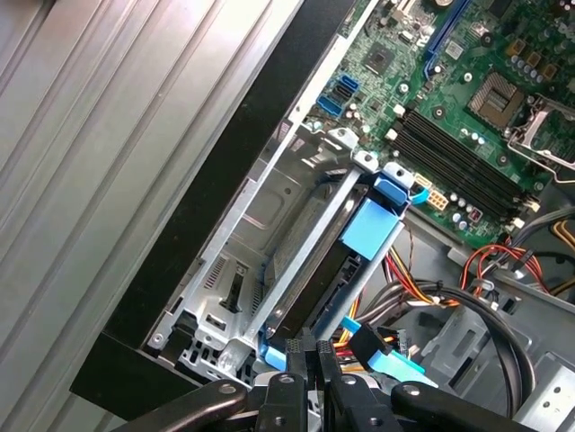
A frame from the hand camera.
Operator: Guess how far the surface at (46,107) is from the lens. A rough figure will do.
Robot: It's about 13 in away.
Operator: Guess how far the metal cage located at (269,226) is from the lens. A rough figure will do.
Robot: It's about 14 in away.
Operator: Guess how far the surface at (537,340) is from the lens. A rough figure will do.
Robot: It's about 10 in away.
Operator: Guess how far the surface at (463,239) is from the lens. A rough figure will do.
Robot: It's about 14 in away.
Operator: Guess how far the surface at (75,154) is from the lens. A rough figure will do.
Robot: It's about 13 in away.
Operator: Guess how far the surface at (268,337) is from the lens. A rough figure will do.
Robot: It's about 8 in away.
